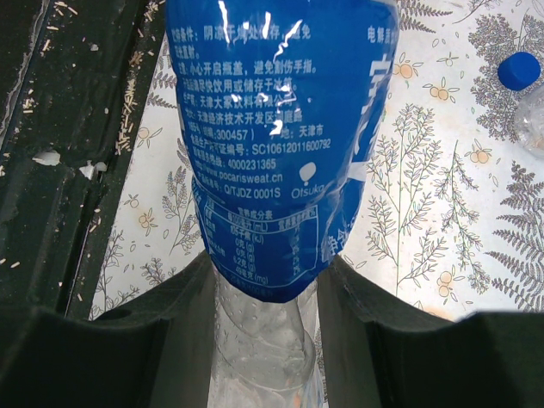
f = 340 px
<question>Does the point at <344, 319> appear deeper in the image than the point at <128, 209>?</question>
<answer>No.</answer>
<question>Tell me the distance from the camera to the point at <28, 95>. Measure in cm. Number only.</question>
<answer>24.3</answer>
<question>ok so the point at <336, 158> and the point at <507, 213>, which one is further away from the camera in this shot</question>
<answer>point at <507, 213></answer>
